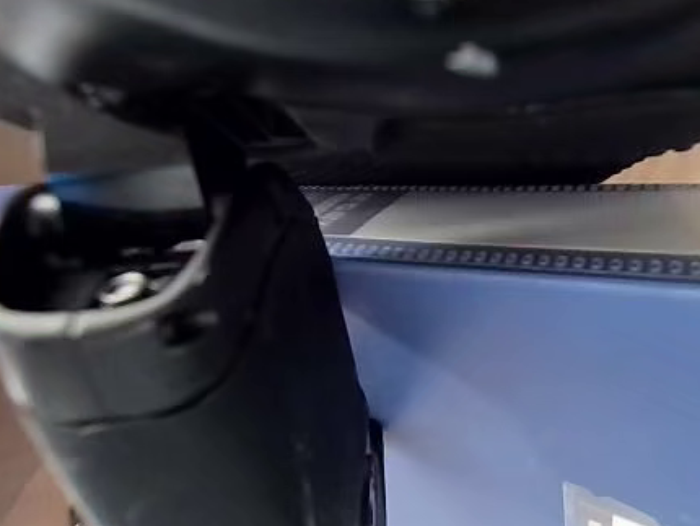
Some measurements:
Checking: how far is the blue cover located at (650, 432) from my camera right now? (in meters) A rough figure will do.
Somewhere near 0.07 m.
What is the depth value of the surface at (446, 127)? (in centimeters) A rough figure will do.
That's 6 cm.
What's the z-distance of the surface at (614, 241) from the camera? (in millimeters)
I'd say 69 mm.
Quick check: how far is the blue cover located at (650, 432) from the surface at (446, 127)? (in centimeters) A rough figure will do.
I'd say 5 cm.
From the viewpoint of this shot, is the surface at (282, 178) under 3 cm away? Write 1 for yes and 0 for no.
0
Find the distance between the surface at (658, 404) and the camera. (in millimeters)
66 mm.
